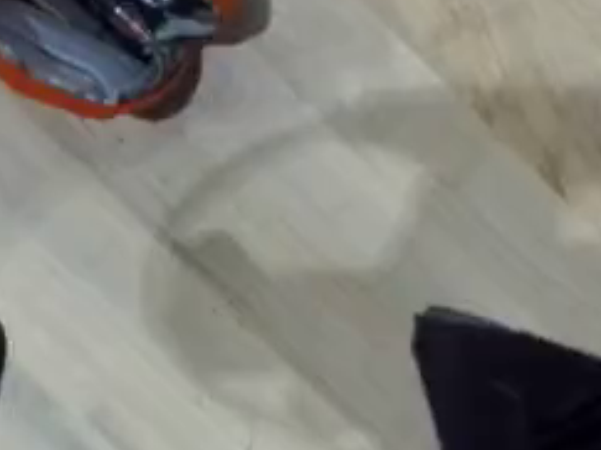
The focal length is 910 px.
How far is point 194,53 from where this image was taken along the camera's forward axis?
38.9 centimetres

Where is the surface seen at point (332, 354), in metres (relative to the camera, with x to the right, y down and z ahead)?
(0.014, 0.060, 0.415)

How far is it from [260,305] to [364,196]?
0.068 m

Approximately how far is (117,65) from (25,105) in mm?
71

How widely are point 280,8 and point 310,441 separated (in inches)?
7.73

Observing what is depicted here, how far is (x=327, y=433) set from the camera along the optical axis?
0.421 meters

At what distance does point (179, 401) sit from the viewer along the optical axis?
1.381 ft

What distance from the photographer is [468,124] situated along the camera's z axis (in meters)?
0.399

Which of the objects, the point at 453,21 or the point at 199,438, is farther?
the point at 199,438

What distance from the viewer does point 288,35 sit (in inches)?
15.54

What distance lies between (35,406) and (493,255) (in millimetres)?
224

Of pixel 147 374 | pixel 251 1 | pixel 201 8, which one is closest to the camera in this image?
pixel 201 8

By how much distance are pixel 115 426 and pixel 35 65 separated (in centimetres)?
18.4

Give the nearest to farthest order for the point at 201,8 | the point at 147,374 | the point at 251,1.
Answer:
the point at 201,8 < the point at 251,1 < the point at 147,374

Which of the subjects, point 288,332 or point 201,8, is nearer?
point 201,8

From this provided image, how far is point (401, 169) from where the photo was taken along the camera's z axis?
1.319 ft

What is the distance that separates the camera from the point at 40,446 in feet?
1.398

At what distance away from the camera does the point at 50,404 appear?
1.388ft

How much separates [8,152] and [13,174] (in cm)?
1.0

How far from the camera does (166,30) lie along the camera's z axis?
355 mm

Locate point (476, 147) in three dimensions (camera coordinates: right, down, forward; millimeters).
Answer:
(74, -33, 400)

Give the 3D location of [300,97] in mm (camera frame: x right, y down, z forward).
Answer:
(-1, -55, 399)
